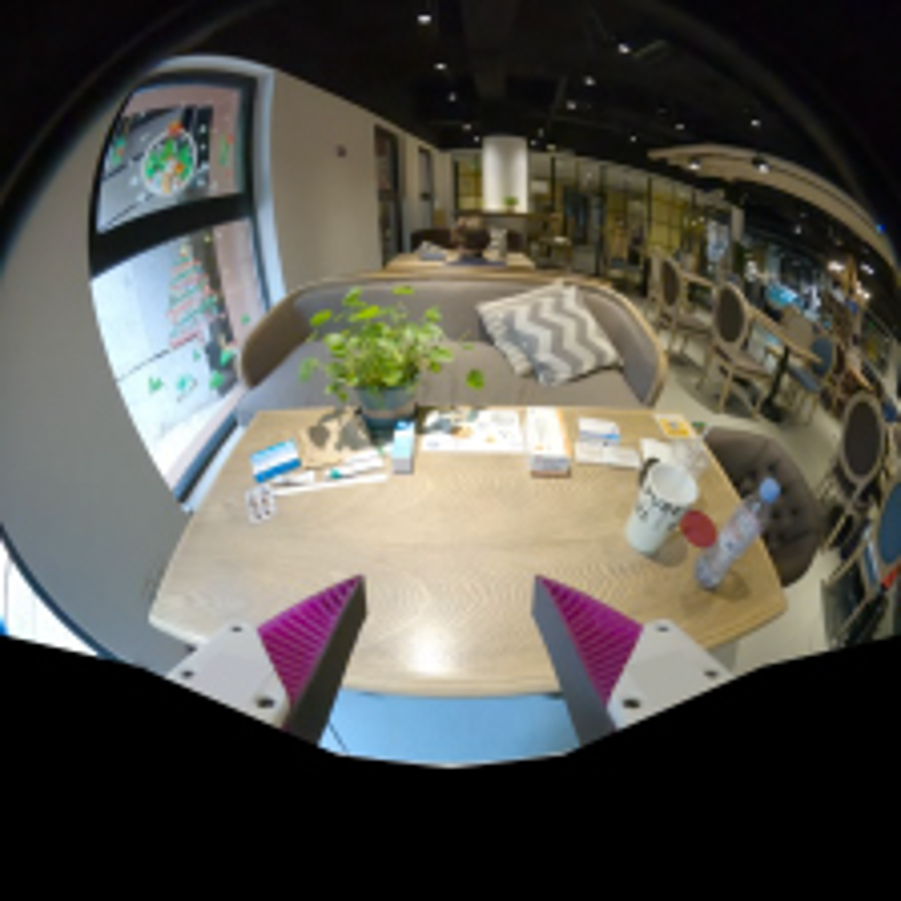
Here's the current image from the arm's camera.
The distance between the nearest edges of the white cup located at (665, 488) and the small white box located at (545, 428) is 14.3 cm.
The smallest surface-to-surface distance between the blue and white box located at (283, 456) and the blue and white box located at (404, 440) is 19.3 cm.
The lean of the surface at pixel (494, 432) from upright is 89°.
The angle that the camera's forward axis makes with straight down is 50°.
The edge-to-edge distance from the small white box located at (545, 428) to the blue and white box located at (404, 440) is 22.0 cm.
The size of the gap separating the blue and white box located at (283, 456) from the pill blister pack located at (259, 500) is 0.9 cm.
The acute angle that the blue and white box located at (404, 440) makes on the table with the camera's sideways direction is 88°.
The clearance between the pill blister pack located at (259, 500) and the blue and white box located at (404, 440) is 23.6 cm.
